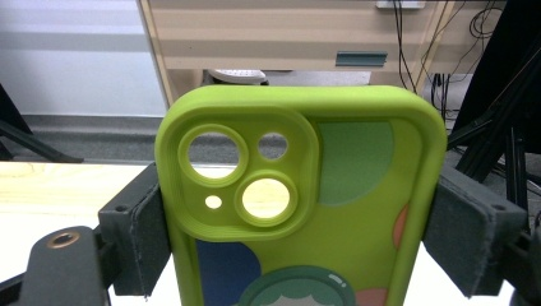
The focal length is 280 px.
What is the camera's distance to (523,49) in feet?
2.76

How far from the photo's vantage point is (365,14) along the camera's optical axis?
1.09 metres

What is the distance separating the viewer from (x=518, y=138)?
0.96 m

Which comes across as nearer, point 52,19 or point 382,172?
point 382,172

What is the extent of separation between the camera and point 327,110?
67 mm

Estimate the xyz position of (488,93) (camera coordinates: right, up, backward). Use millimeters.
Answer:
(780, 210, -982)

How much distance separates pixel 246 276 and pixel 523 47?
114.5 cm

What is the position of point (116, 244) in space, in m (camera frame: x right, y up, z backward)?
(-0.036, -0.021, -0.064)

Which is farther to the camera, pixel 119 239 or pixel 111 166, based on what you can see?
pixel 111 166

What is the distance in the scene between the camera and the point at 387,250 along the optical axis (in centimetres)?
8.4

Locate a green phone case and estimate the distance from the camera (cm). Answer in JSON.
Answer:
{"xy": [300, 204], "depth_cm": 7.6}

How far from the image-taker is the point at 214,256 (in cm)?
8.2

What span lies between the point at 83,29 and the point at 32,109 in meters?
0.61

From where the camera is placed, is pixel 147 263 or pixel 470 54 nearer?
pixel 147 263

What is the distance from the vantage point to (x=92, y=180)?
34.2cm

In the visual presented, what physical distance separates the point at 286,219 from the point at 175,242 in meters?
0.03

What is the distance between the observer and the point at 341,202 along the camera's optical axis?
78 mm

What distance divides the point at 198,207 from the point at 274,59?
1.24 m
